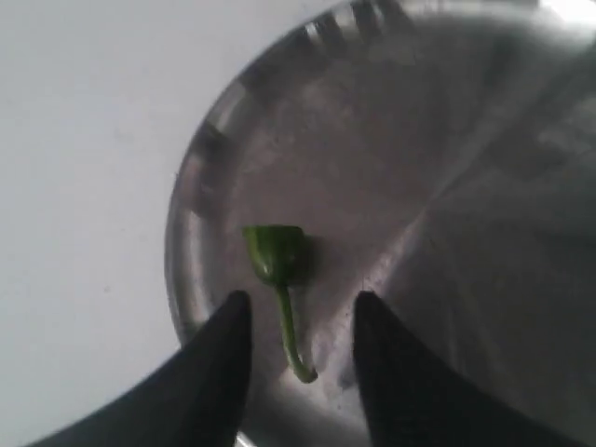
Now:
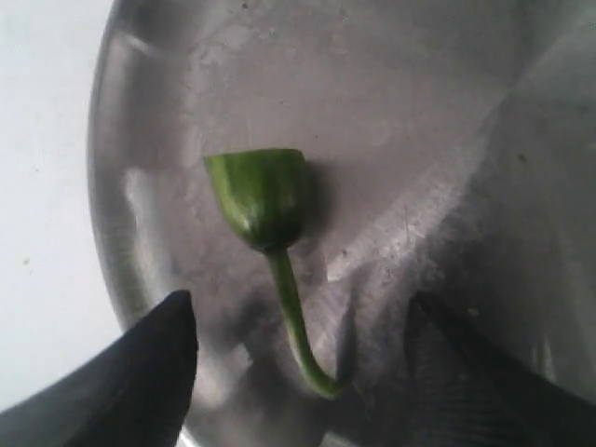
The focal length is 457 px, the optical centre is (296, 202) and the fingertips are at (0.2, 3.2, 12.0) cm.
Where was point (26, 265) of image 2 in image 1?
[107, 291]
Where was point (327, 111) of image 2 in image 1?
[319, 206]
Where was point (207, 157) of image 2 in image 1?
[244, 227]
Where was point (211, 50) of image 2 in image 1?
[251, 164]
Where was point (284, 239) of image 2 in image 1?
[287, 279]
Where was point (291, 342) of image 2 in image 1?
[285, 345]
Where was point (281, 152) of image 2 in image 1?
[289, 227]
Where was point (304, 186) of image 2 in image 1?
[301, 249]
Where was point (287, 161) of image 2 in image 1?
[292, 233]
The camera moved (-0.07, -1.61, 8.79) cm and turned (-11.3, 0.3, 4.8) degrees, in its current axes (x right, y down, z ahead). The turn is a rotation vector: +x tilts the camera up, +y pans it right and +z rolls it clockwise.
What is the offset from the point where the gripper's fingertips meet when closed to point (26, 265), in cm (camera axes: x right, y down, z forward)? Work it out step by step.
Match in image 1: (107, 291)
Lens distortion: small
With the camera's turn undone = (107, 291) rotated by (11.3, -0.3, -4.8) degrees = (113, 215)
Shift in x = 113 − 26 = 87 px
Pixels from centre = 113 − 296 = -183 px
Depth = (focal length × move right − pixels from centre × move ahead) / shift = (457 × (-0.07) − (-183) × 8.79) / 87 = (-31.99 − (-1608.57)) / 87 = 1576.58 / 87 = 18.1 cm
Right of the camera ≈ -10.5 cm
Down from the camera ≈ 2.5 cm
Offset = (right, down, depth) − fingertips = (-10.5, 2.5, 18.1) − (0.2, 3.2, 12.0) = (-10.7, -0.7, 6.1) cm
If I closed now, would that point be between the fingertips? no
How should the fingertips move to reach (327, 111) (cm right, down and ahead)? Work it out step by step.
Match in image 1: (319, 206)
Lens distortion: small, but the parallax is too slight for a reliable depth
Estimated depth ≈ 14.4 cm
Right of the camera = (x − centre x) × depth / focal length = (327 − 296) × 14.4 / 457 = 1.0 cm
Down from the camera = (y − centre y) × depth / focal length = (111 − 202) × 14.4 / 457 = -2.9 cm
Offset = (right, down, depth) − fingertips = (1.0, -2.9, 14.4) − (0.2, 3.2, 12.0) = (0.8, -6.1, 2.4) cm
If I closed now, would that point be between the fingertips? no
